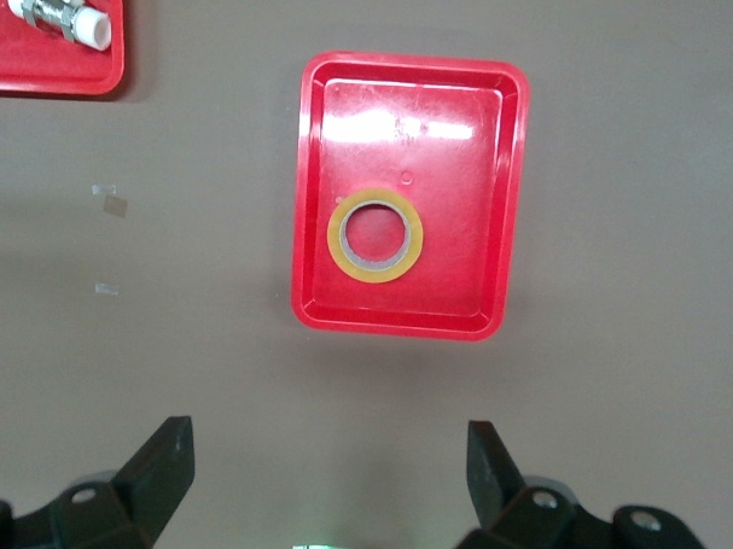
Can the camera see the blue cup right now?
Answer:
nope
